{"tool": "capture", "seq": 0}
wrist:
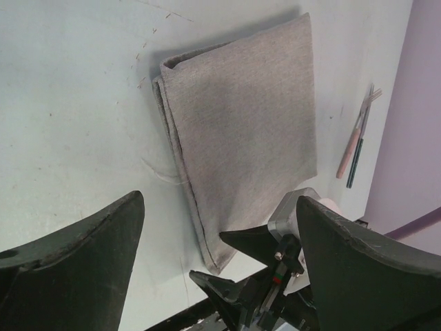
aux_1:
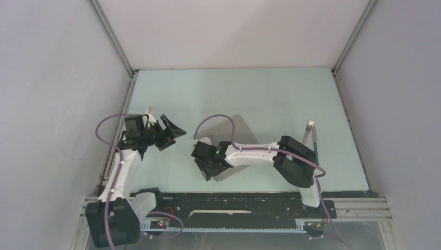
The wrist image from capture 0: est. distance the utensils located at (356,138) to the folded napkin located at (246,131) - 379 millimetres.
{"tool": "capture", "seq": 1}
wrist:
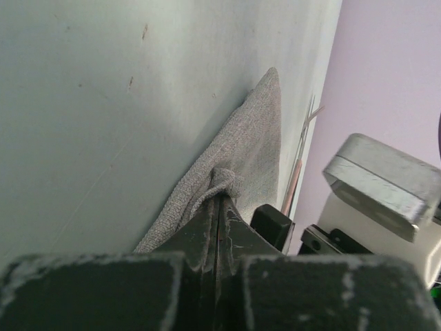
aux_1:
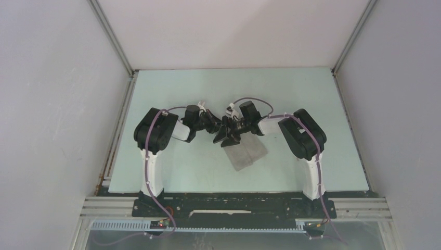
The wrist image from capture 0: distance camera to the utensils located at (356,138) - 629 millimetres.
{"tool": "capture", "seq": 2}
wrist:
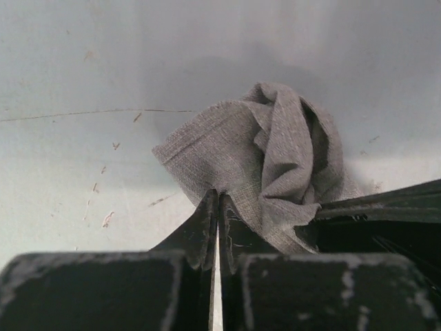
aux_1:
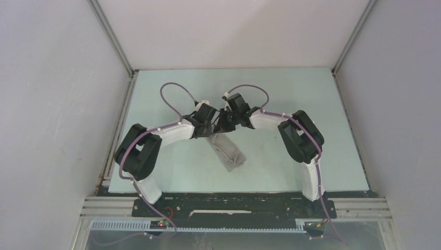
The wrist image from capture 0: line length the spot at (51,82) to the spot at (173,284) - 233 millimetres.
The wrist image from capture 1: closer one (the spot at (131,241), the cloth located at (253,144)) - The spot at (131,241).
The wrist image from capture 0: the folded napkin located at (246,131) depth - 354 millimetres.
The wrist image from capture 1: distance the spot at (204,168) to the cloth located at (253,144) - 47 millimetres.
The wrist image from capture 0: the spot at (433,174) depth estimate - 762 millimetres.
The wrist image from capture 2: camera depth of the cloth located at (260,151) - 143 millimetres.
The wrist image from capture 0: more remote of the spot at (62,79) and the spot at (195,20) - The spot at (195,20).
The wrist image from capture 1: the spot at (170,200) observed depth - 120 millimetres.
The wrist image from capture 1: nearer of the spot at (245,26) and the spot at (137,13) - The spot at (137,13).
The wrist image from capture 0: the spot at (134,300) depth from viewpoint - 289 millimetres.
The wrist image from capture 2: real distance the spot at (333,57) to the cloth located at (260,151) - 63 millimetres.
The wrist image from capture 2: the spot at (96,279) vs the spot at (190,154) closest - The spot at (96,279).
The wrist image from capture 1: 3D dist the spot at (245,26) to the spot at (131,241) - 117 millimetres.
